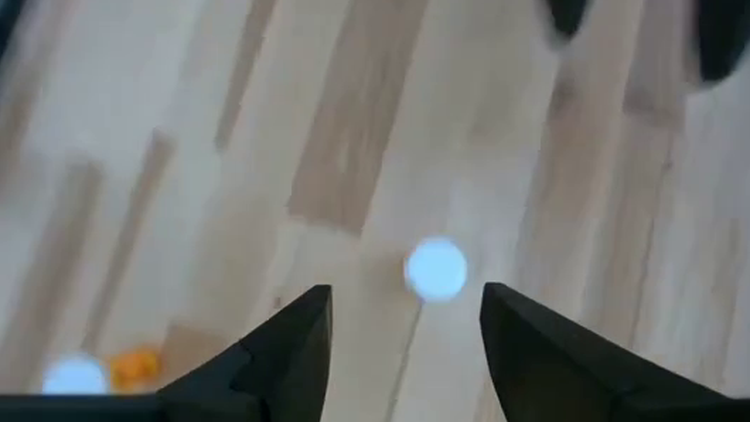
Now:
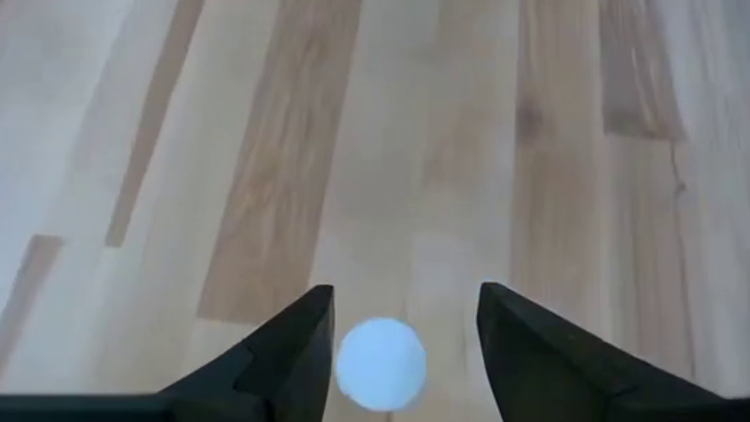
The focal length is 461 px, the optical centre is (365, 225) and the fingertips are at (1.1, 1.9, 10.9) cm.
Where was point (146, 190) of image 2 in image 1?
[246, 105]
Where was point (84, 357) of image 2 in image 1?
[193, 241]
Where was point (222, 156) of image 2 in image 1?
[310, 86]
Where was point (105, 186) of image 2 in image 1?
[212, 95]
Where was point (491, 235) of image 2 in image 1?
[515, 184]
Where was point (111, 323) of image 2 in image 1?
[219, 209]
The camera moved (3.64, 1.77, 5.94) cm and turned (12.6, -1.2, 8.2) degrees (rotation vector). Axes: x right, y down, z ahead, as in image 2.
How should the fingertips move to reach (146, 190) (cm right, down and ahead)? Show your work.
In image 1: (246, 105)
Lens distortion: small
Corrected for the turn = (246, 105) rotated by (-12.6, 1.2, -8.2) degrees = (251, 226)
Shift in x = 251 - 146 = 105 px
Pixels from centre = 251 - 365 = -114 px
Depth = (focal length * move right - pixels from centre * move ahead) / shift = (461 * 3.64 - (-114) * 5.94) / 105 = (1678.04 - (-677.16)) / 105 = 2355.2 / 105 = 22.4 cm
Right of the camera = (x - centre x) * depth / focal length = (146 - 365) * 22.4 / 461 = -10.6 cm
Down from the camera = (y - centre y) * depth / focal length = (190 - 225) * 22.4 / 461 = -1.7 cm
From the fingertips = (right, down, depth) - fingertips = (-10.6, -1.7, 22.4) - (1.1, 1.9, 10.9) = (-11.7, -3.6, 11.5) cm
Between the fingers? no
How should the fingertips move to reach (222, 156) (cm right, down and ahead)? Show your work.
In image 1: (310, 86)
Lens distortion: small
Corrected for the turn = (310, 86) rotated by (-12.6, 1.2, -8.2) degrees = (310, 199)
Shift in x = 310 - 222 = 88 px
Pixels from centre = 310 - 365 = -55 px
Depth = (focal length * move right - pixels from centre * move ahead) / shift = (461 * 3.64 - (-55) * 5.94) / 88 = (1678.04 - (-326.7)) / 88 = 2004.74 / 88 = 22.8 cm
Right of the camera = (x - centre x) * depth / focal length = (222 - 365) * 22.8 / 461 = -7.1 cm
Down from the camera = (y - centre y) * depth / focal length = (156 - 225) * 22.8 / 461 = -3.4 cm
From the fingertips = (right, down, depth) - fingertips = (-7.1, -3.4, 22.8) - (1.1, 1.9, 10.9) = (-8.2, -5.3, 11.9) cm
Between the fingers? no
